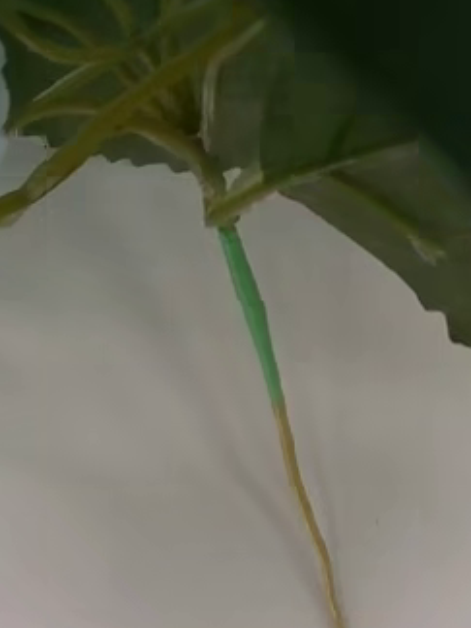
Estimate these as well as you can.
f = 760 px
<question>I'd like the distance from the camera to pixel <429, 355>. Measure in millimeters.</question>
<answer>173mm</answer>
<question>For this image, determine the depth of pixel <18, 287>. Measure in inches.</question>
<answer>6.2in</answer>
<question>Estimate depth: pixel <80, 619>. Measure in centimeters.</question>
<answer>21.9cm</answer>
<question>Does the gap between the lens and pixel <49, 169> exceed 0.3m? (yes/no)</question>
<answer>No</answer>
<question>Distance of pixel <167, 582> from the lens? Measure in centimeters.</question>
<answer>21.2cm</answer>
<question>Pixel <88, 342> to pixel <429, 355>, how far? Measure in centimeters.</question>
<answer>7.6cm</answer>
